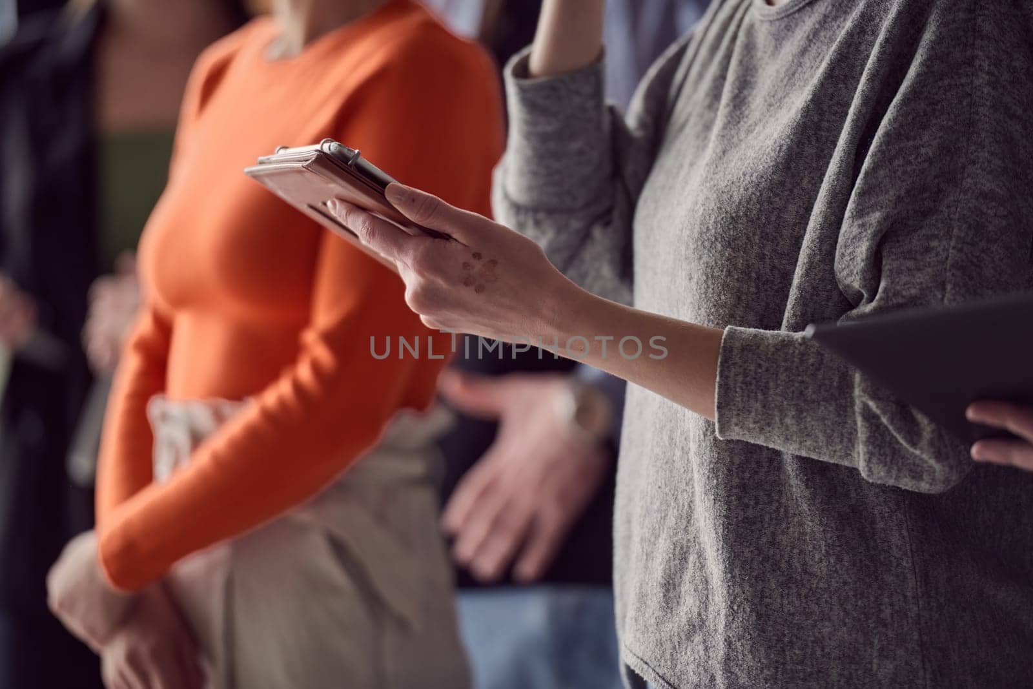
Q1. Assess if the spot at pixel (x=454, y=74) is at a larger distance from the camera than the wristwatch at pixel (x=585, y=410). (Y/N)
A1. N.

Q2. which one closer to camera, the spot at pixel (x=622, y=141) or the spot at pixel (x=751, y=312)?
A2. spot at pixel (x=751, y=312)

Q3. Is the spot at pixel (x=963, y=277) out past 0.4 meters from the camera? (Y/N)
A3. Y.

